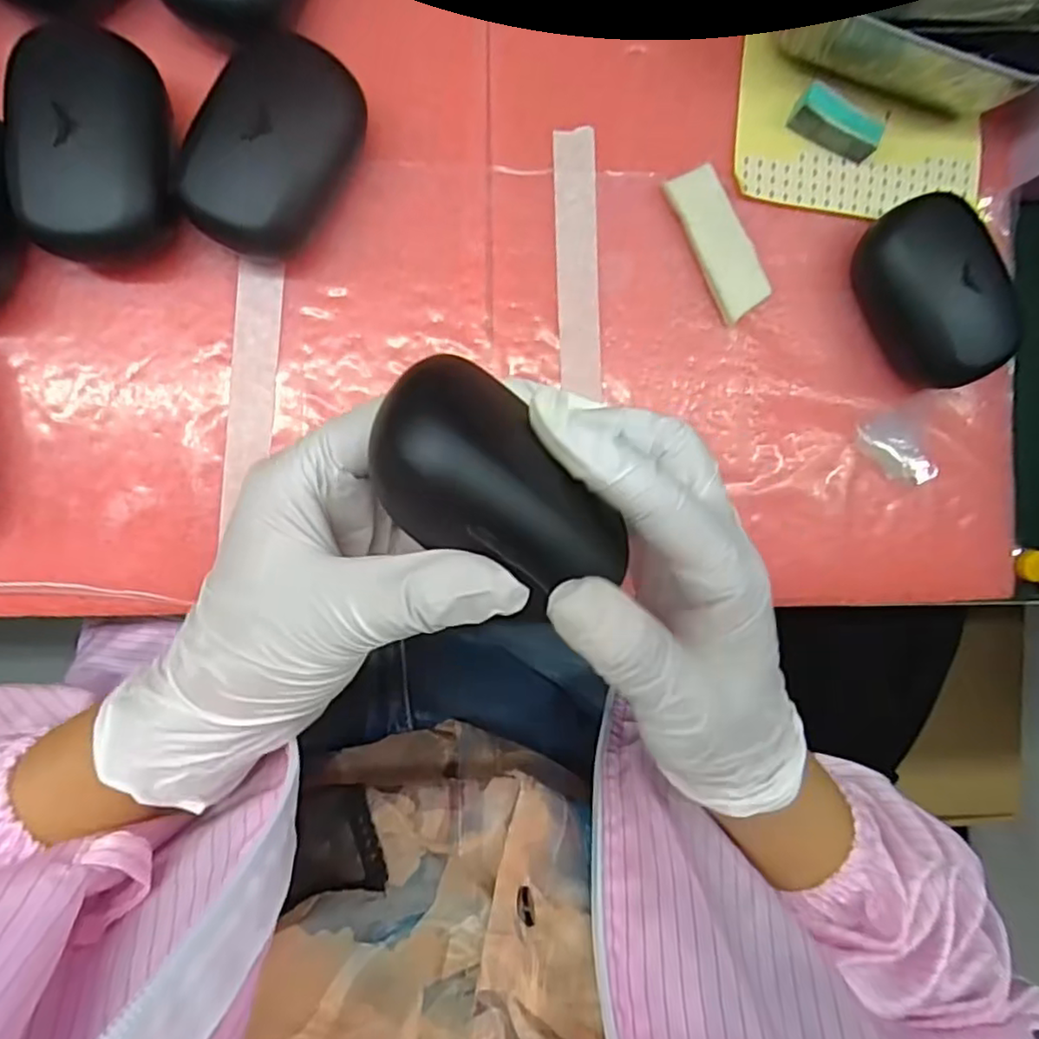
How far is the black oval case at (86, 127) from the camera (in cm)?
25.5
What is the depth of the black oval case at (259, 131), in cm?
26.0
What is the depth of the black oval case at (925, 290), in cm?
29.3
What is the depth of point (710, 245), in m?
0.285
